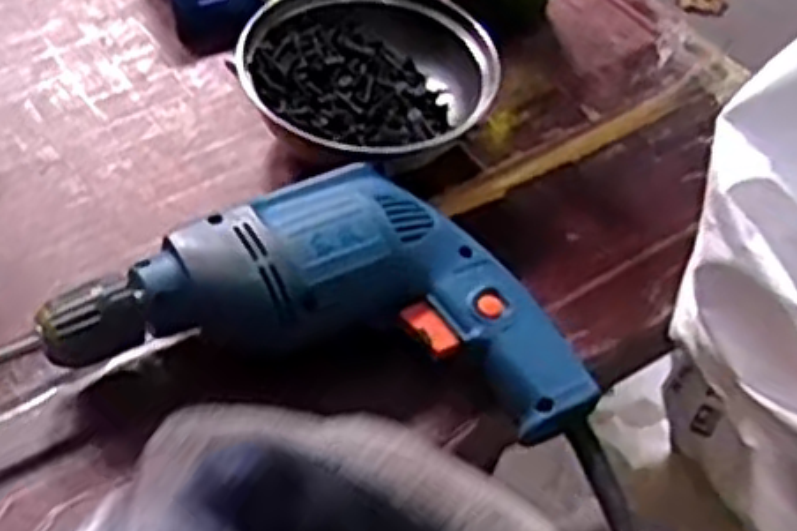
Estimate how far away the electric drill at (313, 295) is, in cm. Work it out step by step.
Edges: (39, 309), (600, 398)
Physical span ~ 29.7 cm
Span in the image = sqrt((600 - 39)**2 + (398 - 309)**2) = 568 px
Focal length ~ 1080 px
Distance from the camera = focal length * physical span / span in the image = 1080 * 29.7 / 568 = 56.5 cm
